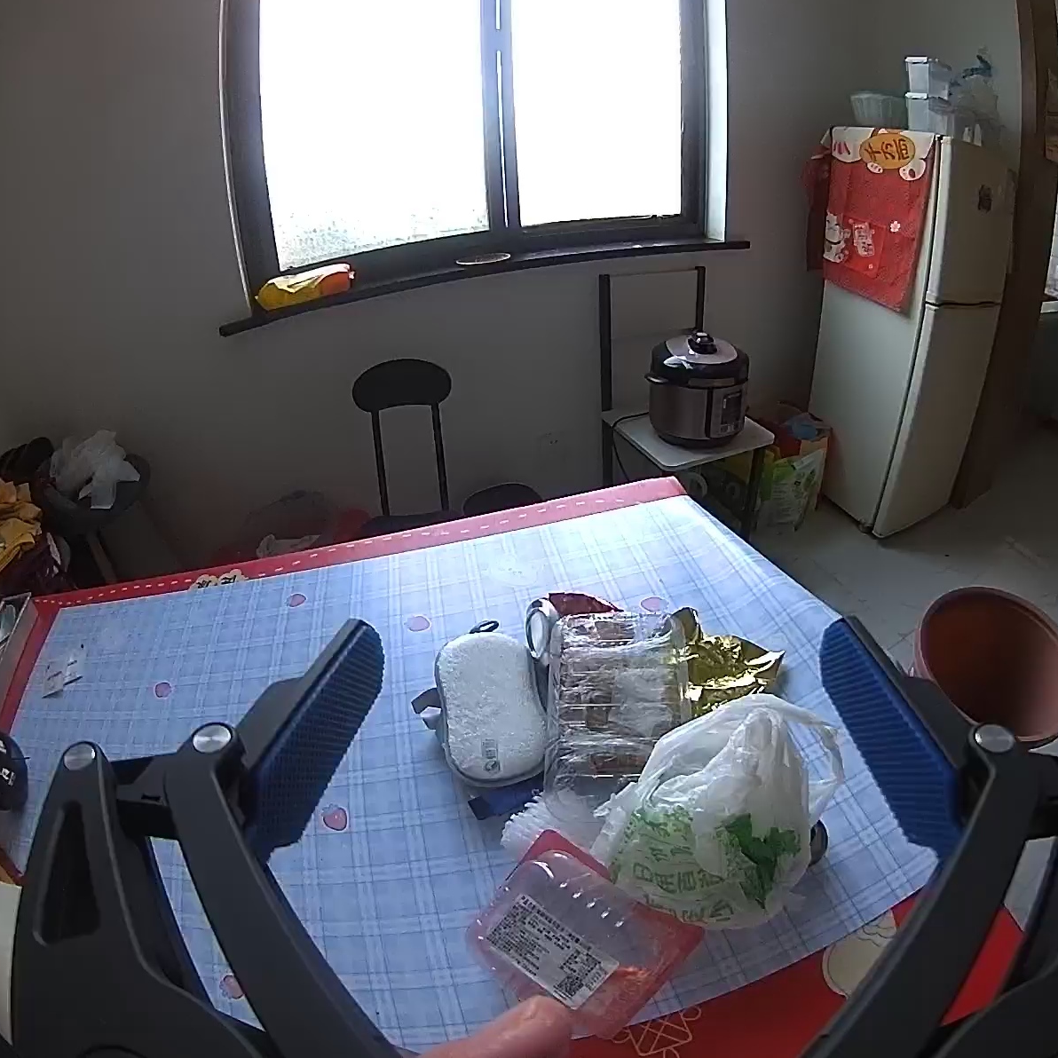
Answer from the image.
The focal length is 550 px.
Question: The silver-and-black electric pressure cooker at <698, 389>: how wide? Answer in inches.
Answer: Best guess: 10.3 inches.

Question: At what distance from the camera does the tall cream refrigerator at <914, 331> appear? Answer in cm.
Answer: The camera is 140.1 centimeters from the tall cream refrigerator at <914, 331>.

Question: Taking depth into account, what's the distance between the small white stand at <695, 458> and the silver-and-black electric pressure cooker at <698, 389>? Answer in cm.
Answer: Approximately 18.9 centimeters.

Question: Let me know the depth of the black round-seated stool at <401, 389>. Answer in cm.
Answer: 120.9 centimeters, roughly.

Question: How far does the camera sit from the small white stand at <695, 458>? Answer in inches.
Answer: It's 56.9 inches away.

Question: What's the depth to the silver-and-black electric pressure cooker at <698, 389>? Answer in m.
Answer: Somewhere near 1.371 meters.

